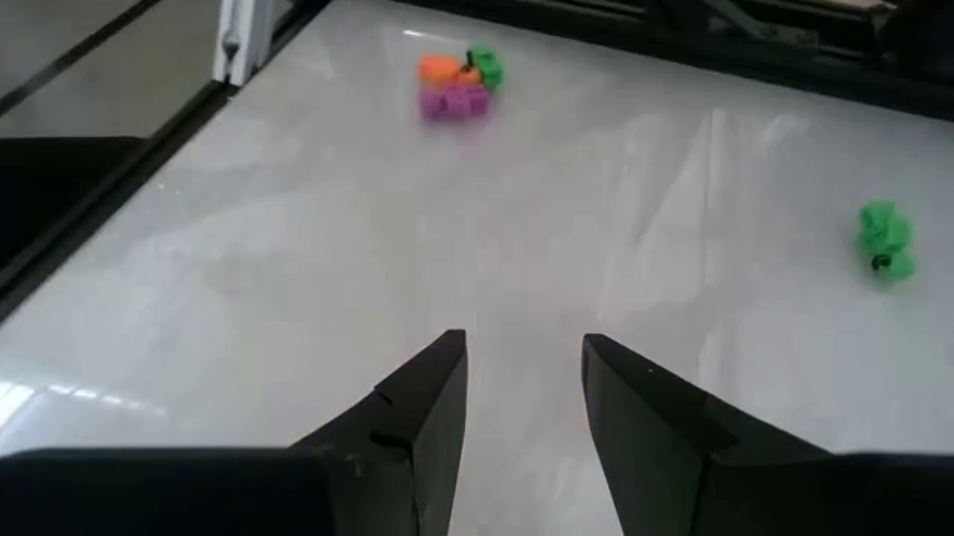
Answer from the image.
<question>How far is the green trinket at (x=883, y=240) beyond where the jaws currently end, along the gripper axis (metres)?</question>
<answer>0.100 m</answer>
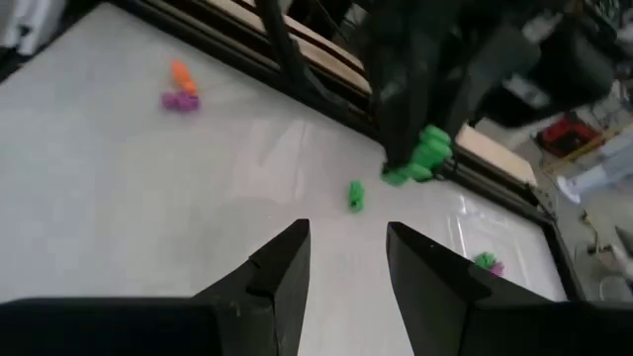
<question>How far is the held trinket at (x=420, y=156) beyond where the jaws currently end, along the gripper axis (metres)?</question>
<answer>0.039 m</answer>
